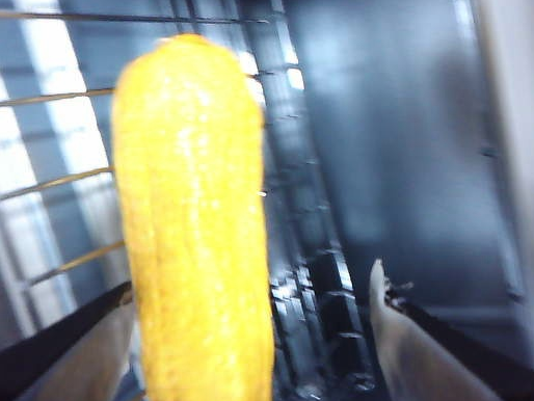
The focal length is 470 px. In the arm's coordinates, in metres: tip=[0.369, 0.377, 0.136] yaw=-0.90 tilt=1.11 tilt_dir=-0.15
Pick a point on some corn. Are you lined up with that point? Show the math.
Corn: at (191, 217)
Where the gripper would land if lowered straight down: (252, 294)
Error right in the picture ≈ -0.021 m
Error up in the picture ≈ 0.019 m
Picture right, in the arm's axes = (cos(yaw), sin(yaw)) = (cos(-0.90), sin(-0.90)) = (0.622, -0.783)
Picture up, in the arm's axes = (-sin(yaw), cos(yaw)) = (0.783, 0.622)
Move = error right × picture right + error up × picture up = -0.021 × (0.622, -0.783) + 0.019 × (0.783, 0.622) = (0.002, 0.028) m
Goal = tip + move = (0.369, 0.377) + (0.002, 0.028) = (0.371, 0.405) m
Distance to move = √(0.002² + 0.028²) = 0.028 m
Lined up (within 0.02 m)? 0.028 ≥ 0.02, so no
